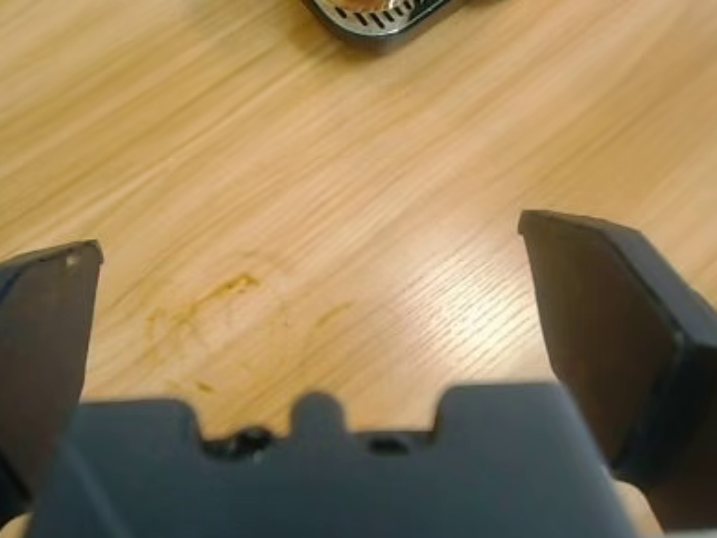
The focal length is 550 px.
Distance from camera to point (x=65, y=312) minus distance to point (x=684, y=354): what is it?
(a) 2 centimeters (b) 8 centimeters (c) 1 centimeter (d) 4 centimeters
a
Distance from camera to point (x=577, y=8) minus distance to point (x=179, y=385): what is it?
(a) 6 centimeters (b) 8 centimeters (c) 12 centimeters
b
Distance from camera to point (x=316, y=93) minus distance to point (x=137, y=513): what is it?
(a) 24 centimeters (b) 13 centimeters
a
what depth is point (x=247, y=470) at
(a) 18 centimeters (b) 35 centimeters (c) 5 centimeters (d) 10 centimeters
c
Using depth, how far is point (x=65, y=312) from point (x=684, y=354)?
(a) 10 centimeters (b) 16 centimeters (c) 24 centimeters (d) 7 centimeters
a
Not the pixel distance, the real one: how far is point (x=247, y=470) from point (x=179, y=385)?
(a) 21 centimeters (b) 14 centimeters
a
